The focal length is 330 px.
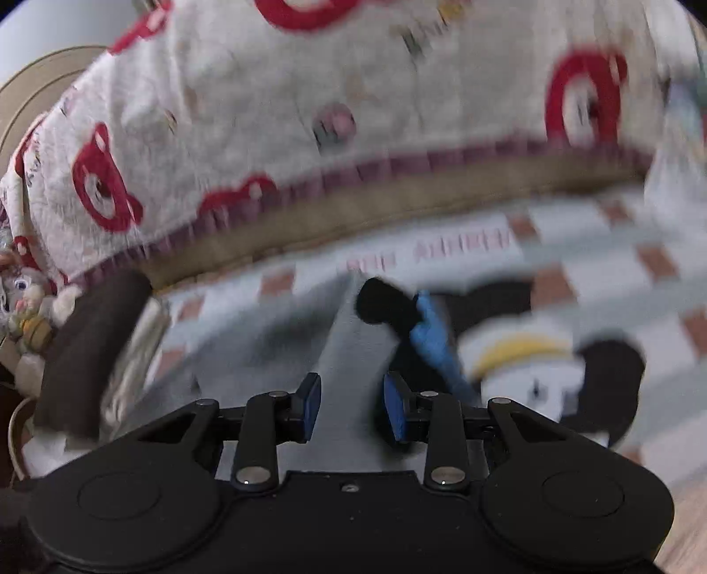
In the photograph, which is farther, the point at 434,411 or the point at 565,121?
the point at 565,121

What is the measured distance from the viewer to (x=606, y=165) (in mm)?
398

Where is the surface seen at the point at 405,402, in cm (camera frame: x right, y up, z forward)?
(1.8, -2.9, 10.0)

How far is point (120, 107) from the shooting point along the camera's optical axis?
0.465 meters

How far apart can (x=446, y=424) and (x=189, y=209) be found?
2.302 ft

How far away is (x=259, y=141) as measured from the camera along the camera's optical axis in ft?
1.755

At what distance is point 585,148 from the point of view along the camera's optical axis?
39.6 cm

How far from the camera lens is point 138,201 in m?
0.617

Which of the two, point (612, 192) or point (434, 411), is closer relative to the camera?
point (434, 411)

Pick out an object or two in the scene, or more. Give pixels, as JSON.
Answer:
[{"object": "checked mat", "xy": [588, 265]}]

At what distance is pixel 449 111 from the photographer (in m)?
0.436

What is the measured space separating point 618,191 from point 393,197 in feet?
1.427

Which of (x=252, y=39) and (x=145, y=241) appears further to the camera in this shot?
(x=145, y=241)

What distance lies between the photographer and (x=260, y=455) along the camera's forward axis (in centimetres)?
6.5

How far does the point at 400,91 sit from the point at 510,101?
0.175 metres

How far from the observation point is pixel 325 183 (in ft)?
1.868

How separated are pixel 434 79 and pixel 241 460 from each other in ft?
1.764

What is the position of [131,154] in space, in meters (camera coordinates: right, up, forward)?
(-0.466, 0.331, 0.541)
